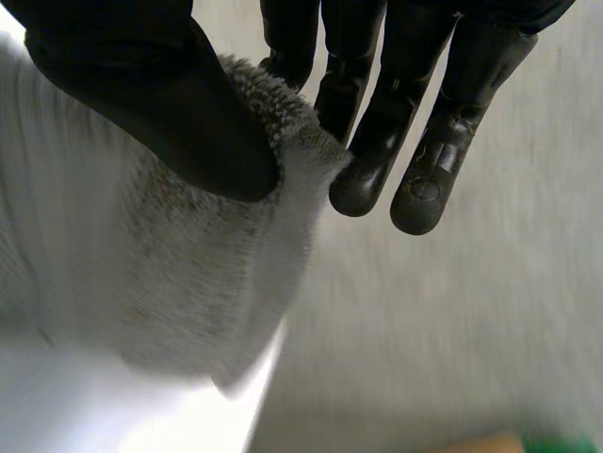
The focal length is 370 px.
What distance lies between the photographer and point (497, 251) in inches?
23.24

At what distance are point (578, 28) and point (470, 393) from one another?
0.59 metres

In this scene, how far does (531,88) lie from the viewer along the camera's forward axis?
1.810 ft

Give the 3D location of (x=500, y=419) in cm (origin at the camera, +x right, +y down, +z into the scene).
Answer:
(34.7, 33.6, 63.0)

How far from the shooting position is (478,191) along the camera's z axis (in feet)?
1.90

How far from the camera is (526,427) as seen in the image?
0.63 meters

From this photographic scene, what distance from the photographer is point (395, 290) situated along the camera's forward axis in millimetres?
607

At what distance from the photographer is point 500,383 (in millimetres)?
620

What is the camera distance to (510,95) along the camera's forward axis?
0.56 metres

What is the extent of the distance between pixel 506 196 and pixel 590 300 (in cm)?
21.7

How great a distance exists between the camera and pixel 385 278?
60.6cm

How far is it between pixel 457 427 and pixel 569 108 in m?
0.55

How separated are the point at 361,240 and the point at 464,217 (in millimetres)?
167

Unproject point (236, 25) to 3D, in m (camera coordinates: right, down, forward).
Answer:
(-0.096, -0.305, 0.568)

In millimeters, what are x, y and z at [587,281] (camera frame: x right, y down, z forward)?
(461, 93, 586)

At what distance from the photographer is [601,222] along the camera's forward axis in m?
0.57

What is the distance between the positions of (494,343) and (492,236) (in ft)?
0.59

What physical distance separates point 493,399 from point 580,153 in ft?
1.38
